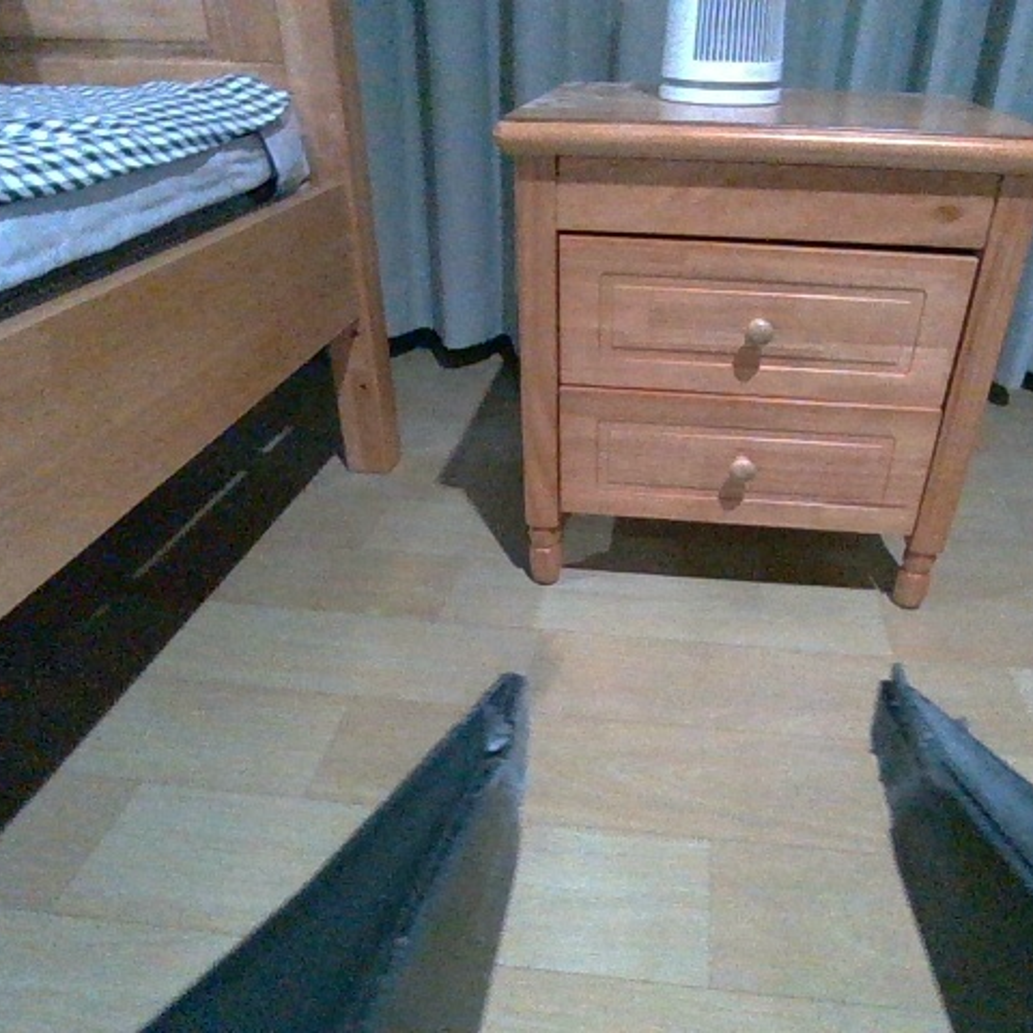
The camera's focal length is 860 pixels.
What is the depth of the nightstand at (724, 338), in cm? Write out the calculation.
Physical size ≈ 43.8 cm
Edge pixels: (521, 325), (996, 356)
Size in pixels = √((996 − 521)² + (356 − 325)²) = 476 px
Depth = focal length × physical size / size in pixels = 860 × 43.8 / 476 = 79.1 cm
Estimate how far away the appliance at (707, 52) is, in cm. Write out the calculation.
Physical size ≈ 11.2 cm
Edge pixels: (666, 52), (782, 52)
Size in pixels = 782 − 666 = 116 px
Depth = focal length × physical size / size in pixels = 860 × 11.2 / 116 = 83.0 cm
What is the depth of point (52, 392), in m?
0.553
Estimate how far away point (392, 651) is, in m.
0.867
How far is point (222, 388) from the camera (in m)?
0.738
